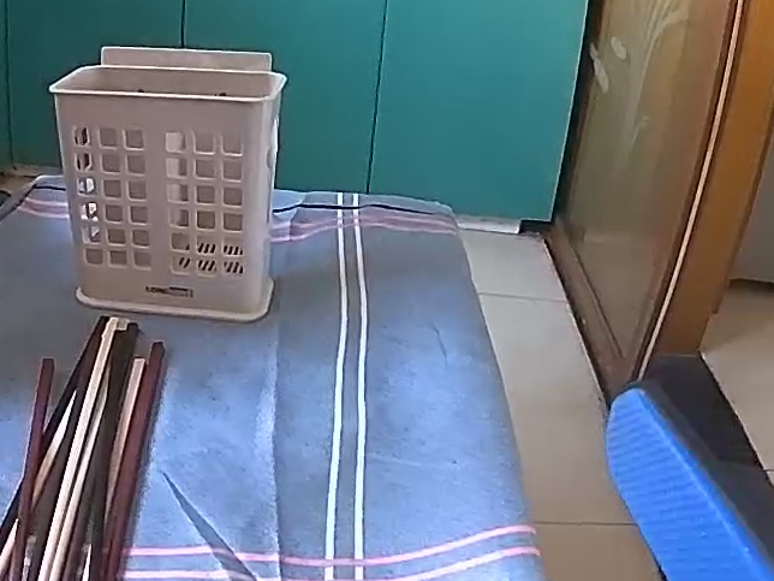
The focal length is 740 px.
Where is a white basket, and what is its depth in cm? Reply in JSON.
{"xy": [168, 142], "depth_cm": 45.5}
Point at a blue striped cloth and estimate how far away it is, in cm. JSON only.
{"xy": [335, 570], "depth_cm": 29.9}
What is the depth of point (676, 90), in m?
1.022
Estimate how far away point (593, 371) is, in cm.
119.8
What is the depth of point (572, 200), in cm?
150.7
